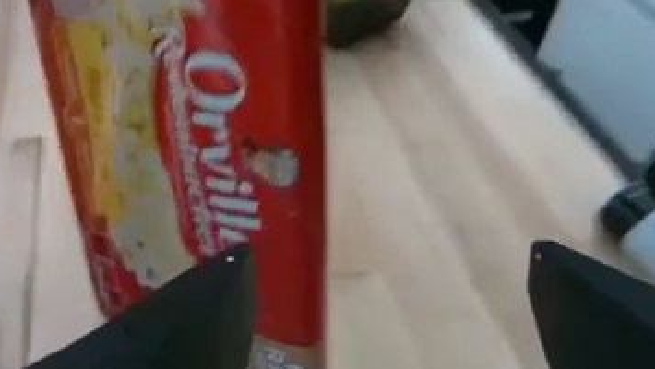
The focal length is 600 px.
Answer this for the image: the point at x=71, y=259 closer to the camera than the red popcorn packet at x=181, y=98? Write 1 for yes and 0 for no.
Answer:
0
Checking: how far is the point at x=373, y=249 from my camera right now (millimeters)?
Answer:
332 mm, roughly.
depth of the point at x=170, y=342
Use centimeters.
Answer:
6.9 cm.
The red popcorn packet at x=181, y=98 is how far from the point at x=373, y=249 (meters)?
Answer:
Just about 0.194 m.
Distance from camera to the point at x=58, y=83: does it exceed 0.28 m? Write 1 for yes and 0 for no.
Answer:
0
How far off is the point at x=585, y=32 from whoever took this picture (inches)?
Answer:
Looks like 94.1 in.
